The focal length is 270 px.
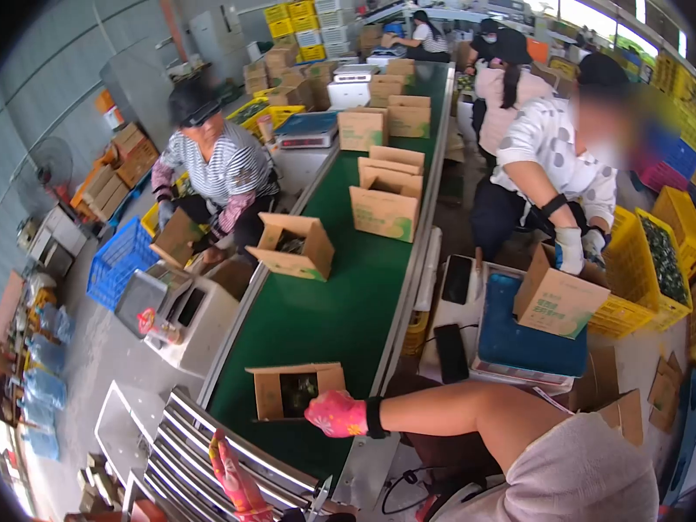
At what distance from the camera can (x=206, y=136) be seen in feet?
2.458

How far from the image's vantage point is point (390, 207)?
71.7 centimetres

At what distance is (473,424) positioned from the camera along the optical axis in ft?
0.864

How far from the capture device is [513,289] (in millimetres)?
628

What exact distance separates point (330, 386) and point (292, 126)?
1442 mm

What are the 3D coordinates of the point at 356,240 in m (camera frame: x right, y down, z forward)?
(0.026, -0.067, 0.883)

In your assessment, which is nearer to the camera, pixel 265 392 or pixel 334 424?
pixel 334 424

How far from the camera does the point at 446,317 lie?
74.4cm

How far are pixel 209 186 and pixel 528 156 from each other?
1.115m

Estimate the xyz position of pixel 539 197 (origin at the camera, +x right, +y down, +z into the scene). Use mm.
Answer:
(416, -144, 465)

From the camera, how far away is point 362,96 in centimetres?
221.2

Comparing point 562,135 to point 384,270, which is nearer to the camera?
point 562,135

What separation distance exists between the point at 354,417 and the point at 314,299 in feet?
1.670

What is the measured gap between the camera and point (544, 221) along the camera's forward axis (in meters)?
0.478

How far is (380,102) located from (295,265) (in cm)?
124.4

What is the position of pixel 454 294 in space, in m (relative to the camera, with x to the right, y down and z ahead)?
(0.513, 0.160, 1.209)

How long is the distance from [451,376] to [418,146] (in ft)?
3.509

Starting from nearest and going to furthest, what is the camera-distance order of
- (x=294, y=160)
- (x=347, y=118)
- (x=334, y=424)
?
(x=334, y=424) → (x=347, y=118) → (x=294, y=160)

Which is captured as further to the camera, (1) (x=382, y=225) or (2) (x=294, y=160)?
(2) (x=294, y=160)

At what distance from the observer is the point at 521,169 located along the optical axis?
49.1 cm

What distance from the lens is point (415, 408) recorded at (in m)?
0.318

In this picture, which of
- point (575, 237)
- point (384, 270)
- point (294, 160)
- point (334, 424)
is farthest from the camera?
point (294, 160)

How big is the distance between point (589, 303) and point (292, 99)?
94.81 inches
